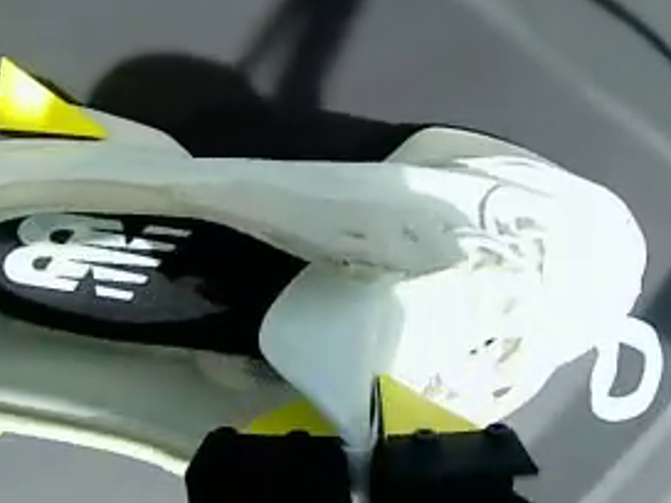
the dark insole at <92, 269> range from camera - 0.154 meters.
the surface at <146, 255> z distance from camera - 0.158 meters.
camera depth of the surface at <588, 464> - 0.319 meters.
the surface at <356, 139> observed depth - 0.206 meters.
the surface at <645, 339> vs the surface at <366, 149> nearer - The surface at <366, 149>.
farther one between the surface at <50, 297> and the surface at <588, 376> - The surface at <588, 376>.
